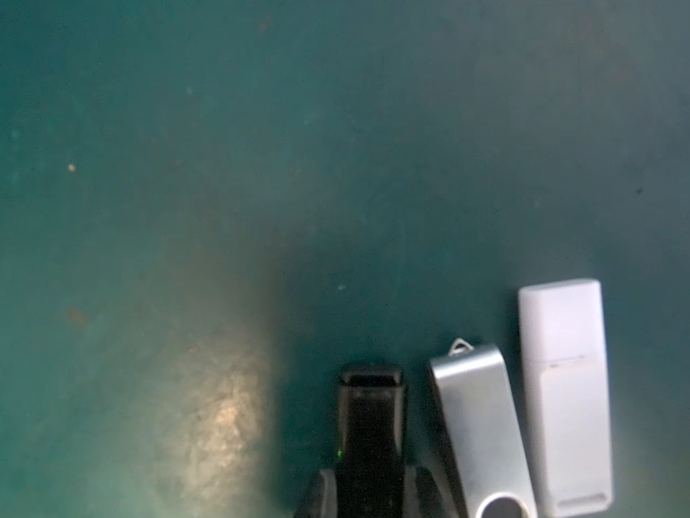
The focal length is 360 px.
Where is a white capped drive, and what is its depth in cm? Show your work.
Position in the image: (566, 399)
Opposite edges: (558, 283), (577, 516)
Apparent size = sqrt((577 - 558)^2 + (516 - 283)^2) = 234 px
Real size: about 5.5 cm
Distance from the camera = focal length * real size / apparent size = 360 * 5.5 / 234 = 8.5 cm
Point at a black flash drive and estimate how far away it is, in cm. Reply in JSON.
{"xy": [370, 428], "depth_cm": 8.4}
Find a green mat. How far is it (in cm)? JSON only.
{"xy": [65, 267], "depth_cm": 8.6}
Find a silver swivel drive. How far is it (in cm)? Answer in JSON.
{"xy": [480, 432], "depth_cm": 8.6}
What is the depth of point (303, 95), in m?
0.08
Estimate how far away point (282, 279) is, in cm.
8.9
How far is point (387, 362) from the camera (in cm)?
9.2
